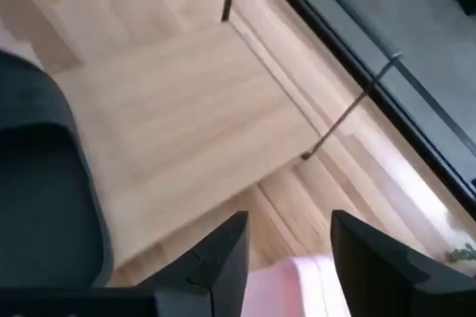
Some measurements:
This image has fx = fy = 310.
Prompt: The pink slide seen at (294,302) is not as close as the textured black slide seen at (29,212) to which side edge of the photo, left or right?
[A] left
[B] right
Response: [A] left

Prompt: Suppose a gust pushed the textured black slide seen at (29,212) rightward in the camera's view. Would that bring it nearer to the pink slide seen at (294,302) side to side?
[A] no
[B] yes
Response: [B] yes

